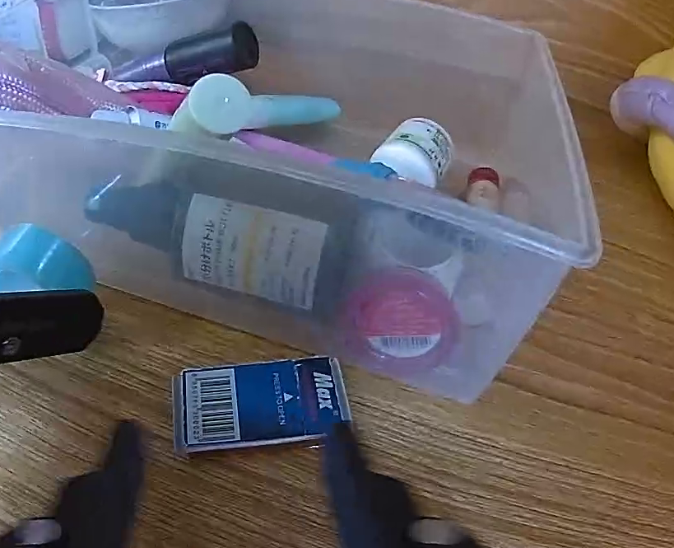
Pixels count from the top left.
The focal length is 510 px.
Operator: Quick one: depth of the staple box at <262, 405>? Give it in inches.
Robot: 5.6
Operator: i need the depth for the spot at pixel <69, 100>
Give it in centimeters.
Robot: 14.5
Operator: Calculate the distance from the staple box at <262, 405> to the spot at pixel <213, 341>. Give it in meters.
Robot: 0.033
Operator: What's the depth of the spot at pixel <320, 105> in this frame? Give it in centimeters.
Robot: 24.6
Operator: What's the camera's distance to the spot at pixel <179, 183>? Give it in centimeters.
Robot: 12.3
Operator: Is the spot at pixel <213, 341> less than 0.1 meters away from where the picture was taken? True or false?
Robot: false
